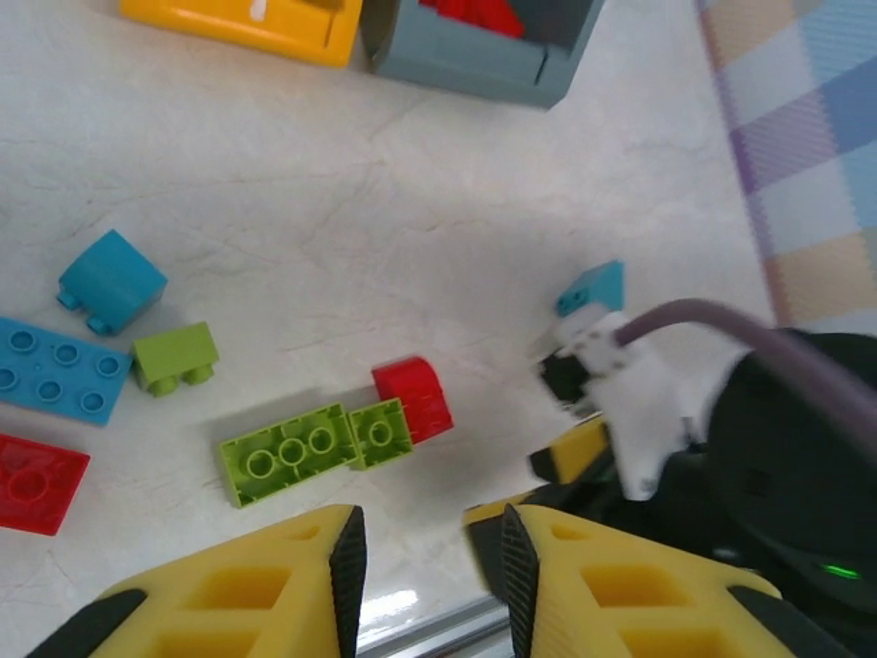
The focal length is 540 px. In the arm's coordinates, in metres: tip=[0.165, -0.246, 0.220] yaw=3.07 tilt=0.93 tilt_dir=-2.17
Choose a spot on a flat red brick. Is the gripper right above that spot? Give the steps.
Flat red brick: at (34, 480)
Where the gripper would land: (192, 513)
Offset right in the image ≈ -0.064 m
Offset up in the image ≈ 0.013 m
Image right, in the arm's axes = (cos(yaw), sin(yaw)) = (cos(3.07), sin(3.07)) = (-0.997, 0.072)
Image up, in the arm's axes = (-sin(yaw), cos(yaw)) = (-0.072, -0.997)
Move = offset right × image right + offset up × image up = -0.064 × (-0.997, 0.072) + 0.013 × (-0.072, -0.997) = (0.063, -0.018) m
New position = tip + move = (0.165, -0.246) + (0.063, -0.018) = (0.228, -0.264) m
Distance to move = √(0.063² + (-0.018)²) = 0.066 m
Lined up (within 0.02 m)? 0.066 ≥ 0.02, so no
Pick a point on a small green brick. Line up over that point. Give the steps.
Small green brick: at (176, 357)
Where the gripper would land: (192, 513)
Offset right in the image ≈ -0.022 m
Offset up in the image ≈ 0.066 m
Image right, in the arm's axes = (cos(yaw), sin(yaw)) = (cos(3.07), sin(3.07)) = (-0.997, 0.072)
Image up, in the arm's axes = (-sin(yaw), cos(yaw)) = (-0.072, -0.997)
Move = offset right × image right + offset up × image up = -0.022 × (-0.997, 0.072) + 0.066 × (-0.072, -0.997) = (0.017, -0.067) m
New position = tip + move = (0.165, -0.246) + (0.017, -0.067) = (0.182, -0.313) m
Distance to move = √(0.017² + (-0.067)²) = 0.069 m
Lined up before moving (within 0.02 m)? 0.069 ≥ 0.02, so no
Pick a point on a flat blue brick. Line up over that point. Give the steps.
Flat blue brick: at (55, 368)
Where the gripper would land: (192, 513)
Offset right in the image ≈ -0.064 m
Offset up in the image ≈ 0.059 m
Image right, in the arm's axes = (cos(yaw), sin(yaw)) = (cos(3.07), sin(3.07)) = (-0.997, 0.072)
Image up, in the arm's axes = (-sin(yaw), cos(yaw)) = (-0.072, -0.997)
Move = offset right × image right + offset up × image up = -0.064 × (-0.997, 0.072) + 0.059 × (-0.072, -0.997) = (0.060, -0.063) m
New position = tip + move = (0.165, -0.246) + (0.060, -0.063) = (0.225, -0.309) m
Distance to move = √(0.060² + (-0.063)²) = 0.087 m
Lined up before moving (within 0.02 m)? 0.087 ≥ 0.02, so no
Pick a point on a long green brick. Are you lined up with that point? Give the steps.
Long green brick: at (288, 453)
Where the gripper would land: (192, 513)
Offset right in the image ≈ 0.038 m
Offset up in the image ≈ 0.029 m
Image right, in the arm's axes = (cos(yaw), sin(yaw)) = (cos(3.07), sin(3.07)) = (-0.997, 0.072)
Image up, in the arm's axes = (-sin(yaw), cos(yaw)) = (-0.072, -0.997)
Move = offset right × image right + offset up × image up = 0.038 × (-0.997, 0.072) + 0.029 × (-0.072, -0.997) = (-0.040, -0.026) m
New position = tip + move = (0.165, -0.246) + (-0.040, -0.026) = (0.125, -0.272) m
Distance to move = √((-0.040)² + (-0.026)²) = 0.048 m
Lined up (within 0.02 m)? 0.048 ≥ 0.02, so no
